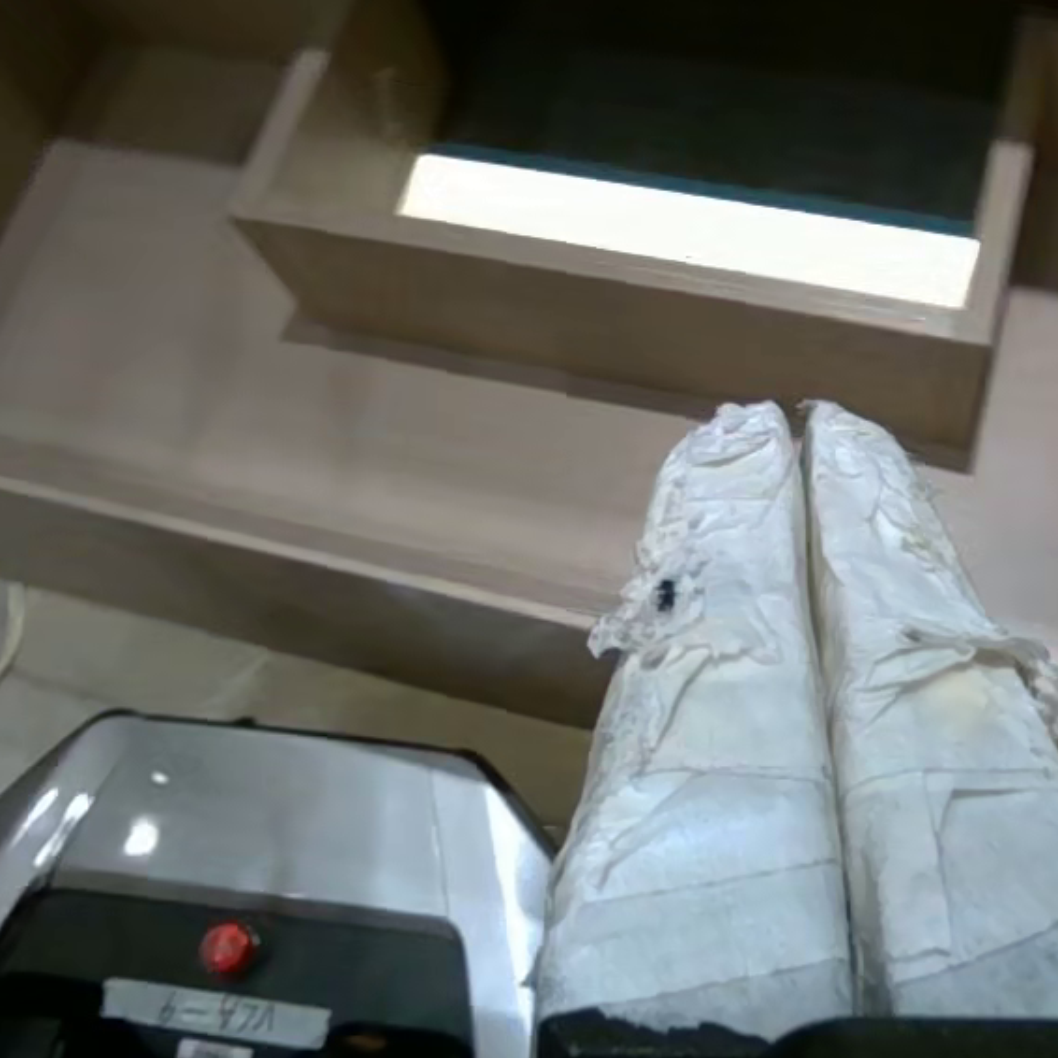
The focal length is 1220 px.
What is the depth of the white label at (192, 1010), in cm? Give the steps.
Physical size: about 12.3 cm
Edge pixels: (103, 997), (328, 1031)
Size in the image = sqrt((328 - 103)^2 + (1031 - 997)^2) = 228 px
Distance = focal length * physical size / size in the image = 1220 * 12.3 / 228 = 65.8 cm
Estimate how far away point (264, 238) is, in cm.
67.9
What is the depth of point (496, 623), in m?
0.49
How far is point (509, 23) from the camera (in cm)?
88.3
